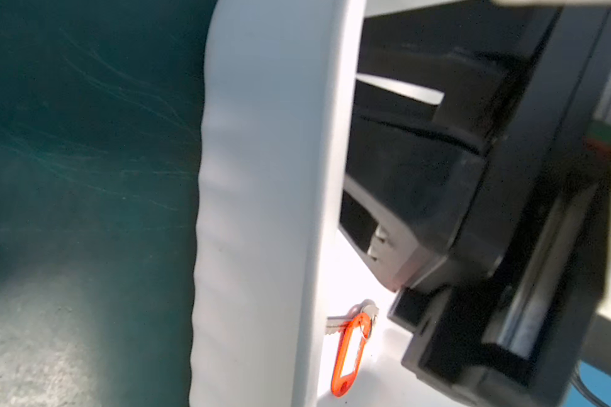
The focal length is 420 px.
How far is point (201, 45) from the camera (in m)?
0.136
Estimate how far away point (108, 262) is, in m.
0.130
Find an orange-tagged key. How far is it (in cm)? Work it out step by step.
Location: (353, 337)
Opposite edges: (335, 395), (363, 312)
Apparent size = √((363 − 335)² + (395 − 312)²) = 88 px
True size ≈ 4.7 cm
Distance = focal length × true size ÷ apparent size = 420 × 4.7 ÷ 88 = 22.4 cm
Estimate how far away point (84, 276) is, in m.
0.126
